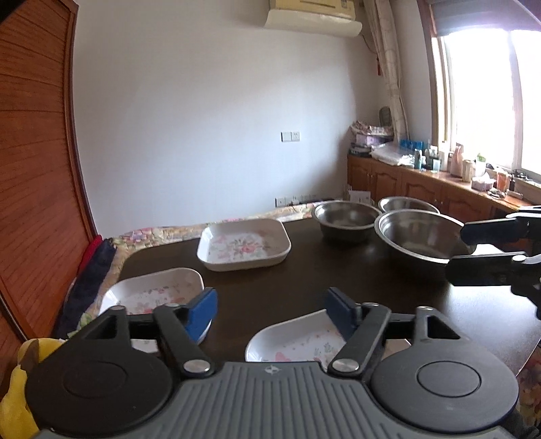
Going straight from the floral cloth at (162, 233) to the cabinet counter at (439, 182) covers 1634 mm.
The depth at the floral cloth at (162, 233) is 1263 mm.
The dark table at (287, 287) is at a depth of 316 mm.
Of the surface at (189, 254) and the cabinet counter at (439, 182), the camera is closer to the surface at (189, 254).
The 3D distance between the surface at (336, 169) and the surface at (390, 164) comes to 608 mm.
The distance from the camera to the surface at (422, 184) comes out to 1414 mm.
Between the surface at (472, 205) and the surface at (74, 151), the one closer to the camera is the surface at (74, 151).
